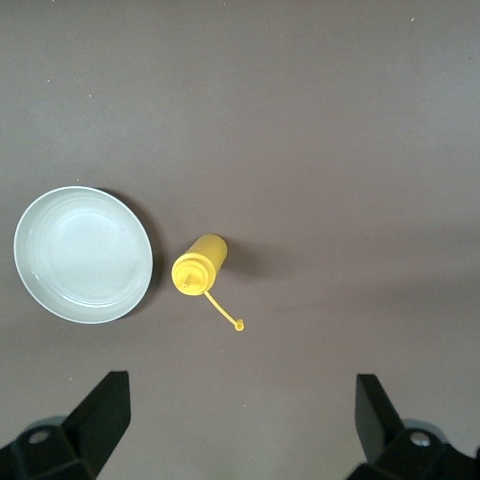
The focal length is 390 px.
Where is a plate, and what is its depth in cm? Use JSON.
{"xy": [83, 257], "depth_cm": 55.7}
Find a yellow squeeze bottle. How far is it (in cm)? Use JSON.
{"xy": [194, 272], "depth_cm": 40.8}
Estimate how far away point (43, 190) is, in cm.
54.6
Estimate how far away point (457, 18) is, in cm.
48.3
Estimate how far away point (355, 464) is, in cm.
61.7
